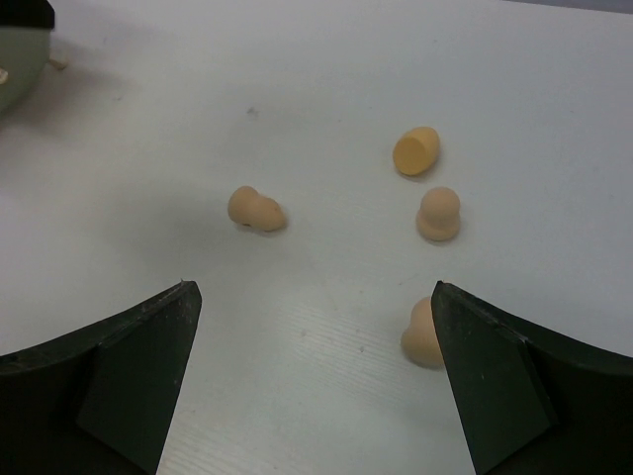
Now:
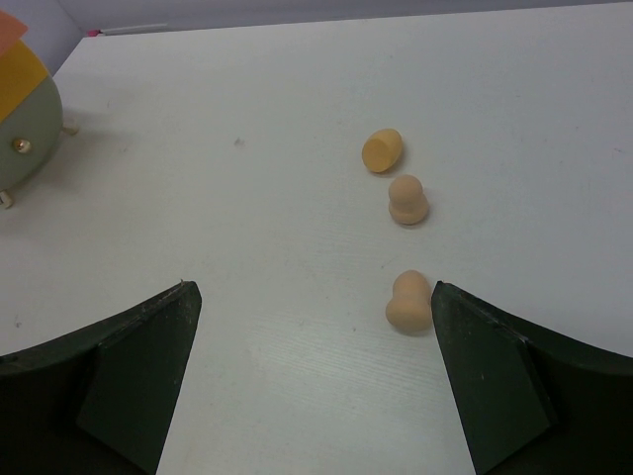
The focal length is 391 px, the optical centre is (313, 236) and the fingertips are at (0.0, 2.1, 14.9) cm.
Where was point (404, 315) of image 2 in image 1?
[422, 347]
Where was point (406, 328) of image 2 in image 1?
[421, 359]
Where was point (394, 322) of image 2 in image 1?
[408, 351]
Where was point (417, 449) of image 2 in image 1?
out of view
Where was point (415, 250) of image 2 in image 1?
[439, 271]
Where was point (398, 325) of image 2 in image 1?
[412, 354]
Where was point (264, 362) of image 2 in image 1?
[258, 372]
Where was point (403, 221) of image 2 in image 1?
[430, 236]
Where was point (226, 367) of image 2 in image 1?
[216, 371]
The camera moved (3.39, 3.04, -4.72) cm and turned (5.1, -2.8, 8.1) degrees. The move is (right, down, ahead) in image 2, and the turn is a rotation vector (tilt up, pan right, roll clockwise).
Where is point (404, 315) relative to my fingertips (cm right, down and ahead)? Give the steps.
Same point in image 1: (422, 347)
Lens distortion: small
Without the rotation = (422, 347) rotated by (-5.1, 2.8, -8.1) degrees = (464, 369)
Shift in x = 464 - 404 = 60 px
Pixels from centre = 464 - 313 = 151 px
Depth = (focal length · move right - pixels from centre · move ahead) / shift = (391 · 3.39 - 151 · (-4.72)) / 60 = (1325.49 - (-712.72)) / 60 = 2038.21 / 60 = 34.0 cm
Right of the camera = (x - centre x) · depth / focal length = (404 - 313) · 34.0 / 391 = 7.9 cm
Down from the camera = (y - centre y) · depth / focal length = (315 - 236) · 34.0 / 391 = 6.9 cm
From the fingertips = (right, down, depth) - fingertips = (7.9, 6.9, 34.0) - (0.0, 2.1, 14.9) = (7.9, 4.8, 19.1) cm
Between the fingers? no
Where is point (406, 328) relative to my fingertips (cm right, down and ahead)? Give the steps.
Same point in image 1: (421, 359)
Lens distortion: small
Without the rotation = (421, 359) rotated by (-5.1, 2.8, -8.1) degrees = (465, 382)
Shift in x = 465 - 406 = 59 px
Pixels from centre = 465 - 313 = 152 px
Depth = (focal length · move right - pixels from centre · move ahead) / shift = (391 · 3.39 - 152 · (-4.72)) / 59 = (1325.49 - (-717.44)) / 59 = 2042.93 / 59 = 34.6 cm
Right of the camera = (x - centre x) · depth / focal length = (406 - 313) · 34.6 / 391 = 8.2 cm
Down from the camera = (y - centre y) · depth / focal length = (328 - 236) · 34.6 / 391 = 8.1 cm
From the fingertips = (right, down, depth) - fingertips = (8.2, 8.1, 34.6) - (0.0, 2.1, 14.9) = (8.2, 6.0, 19.7) cm
Between the fingers? no
